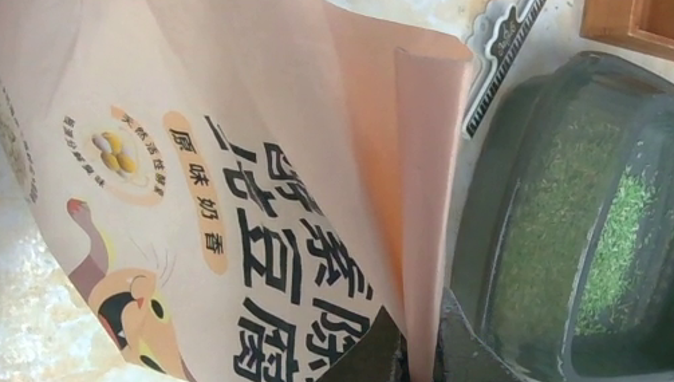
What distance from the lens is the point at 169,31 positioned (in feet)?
0.599

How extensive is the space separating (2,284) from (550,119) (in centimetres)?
33.1

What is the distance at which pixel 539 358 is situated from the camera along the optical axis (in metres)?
0.373

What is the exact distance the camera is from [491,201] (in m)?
0.403

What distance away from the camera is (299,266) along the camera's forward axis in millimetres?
164

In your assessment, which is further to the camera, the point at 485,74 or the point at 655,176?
the point at 655,176

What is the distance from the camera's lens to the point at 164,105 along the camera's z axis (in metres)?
0.190

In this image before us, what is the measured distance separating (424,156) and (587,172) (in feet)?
0.962

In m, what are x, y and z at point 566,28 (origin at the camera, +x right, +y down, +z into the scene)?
(0.190, -0.135, 0.465)

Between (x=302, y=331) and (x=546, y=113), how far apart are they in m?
0.276

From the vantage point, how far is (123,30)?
0.197 metres

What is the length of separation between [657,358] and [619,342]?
0.047m

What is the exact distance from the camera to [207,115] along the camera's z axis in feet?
0.579

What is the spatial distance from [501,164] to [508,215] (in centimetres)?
4.0

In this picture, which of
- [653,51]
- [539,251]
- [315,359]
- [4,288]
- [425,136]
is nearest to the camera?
[425,136]

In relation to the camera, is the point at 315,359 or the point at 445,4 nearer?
the point at 315,359

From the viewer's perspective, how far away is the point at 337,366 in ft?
0.302

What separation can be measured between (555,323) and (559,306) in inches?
0.49

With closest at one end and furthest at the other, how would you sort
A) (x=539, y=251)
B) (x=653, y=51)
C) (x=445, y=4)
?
(x=539, y=251) < (x=445, y=4) < (x=653, y=51)

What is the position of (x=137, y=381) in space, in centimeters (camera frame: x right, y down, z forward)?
(-11.5, 11.2, 35.2)

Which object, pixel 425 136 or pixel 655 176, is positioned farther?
pixel 655 176

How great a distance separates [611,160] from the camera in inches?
13.58

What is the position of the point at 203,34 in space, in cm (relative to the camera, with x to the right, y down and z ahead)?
(-3.7, -4.4, 17.2)
